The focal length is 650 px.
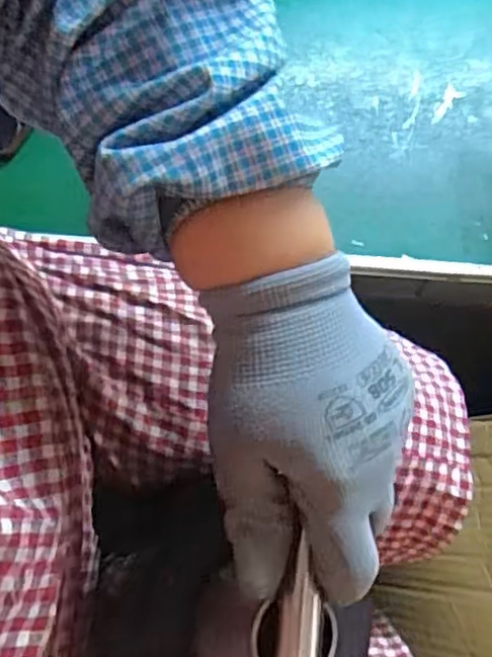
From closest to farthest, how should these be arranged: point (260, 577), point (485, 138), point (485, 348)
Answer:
point (260, 577)
point (485, 138)
point (485, 348)

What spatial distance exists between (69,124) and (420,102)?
0.40 metres

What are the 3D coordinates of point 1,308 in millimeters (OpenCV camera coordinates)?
(-99, -10, 281)

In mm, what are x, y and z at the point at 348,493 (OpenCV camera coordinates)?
(39, 59, 245)

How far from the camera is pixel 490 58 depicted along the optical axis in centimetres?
55.2

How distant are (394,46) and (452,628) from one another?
503 millimetres

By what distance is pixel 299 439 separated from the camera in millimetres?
245

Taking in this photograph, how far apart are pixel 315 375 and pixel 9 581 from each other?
0.13 m

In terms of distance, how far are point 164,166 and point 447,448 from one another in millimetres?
269

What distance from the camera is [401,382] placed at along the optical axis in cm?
26.9

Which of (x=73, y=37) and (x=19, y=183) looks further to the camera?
(x=19, y=183)

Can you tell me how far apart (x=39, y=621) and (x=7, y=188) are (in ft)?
1.29

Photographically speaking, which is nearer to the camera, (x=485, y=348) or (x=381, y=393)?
(x=381, y=393)

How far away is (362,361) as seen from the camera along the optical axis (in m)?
0.26

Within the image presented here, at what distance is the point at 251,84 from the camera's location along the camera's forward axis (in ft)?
0.79

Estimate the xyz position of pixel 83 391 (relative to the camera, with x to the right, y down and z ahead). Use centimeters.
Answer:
(-9.1, 3.3, 39.5)

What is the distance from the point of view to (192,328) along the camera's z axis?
0.41 metres

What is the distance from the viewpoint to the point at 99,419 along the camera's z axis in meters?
0.40

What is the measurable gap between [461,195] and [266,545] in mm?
372

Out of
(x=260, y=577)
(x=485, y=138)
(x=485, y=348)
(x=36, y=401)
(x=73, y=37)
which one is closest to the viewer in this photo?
(x=73, y=37)

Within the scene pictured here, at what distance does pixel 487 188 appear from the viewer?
523 millimetres

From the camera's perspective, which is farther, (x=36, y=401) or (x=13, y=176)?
(x=13, y=176)

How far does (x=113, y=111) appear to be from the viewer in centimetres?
24.2
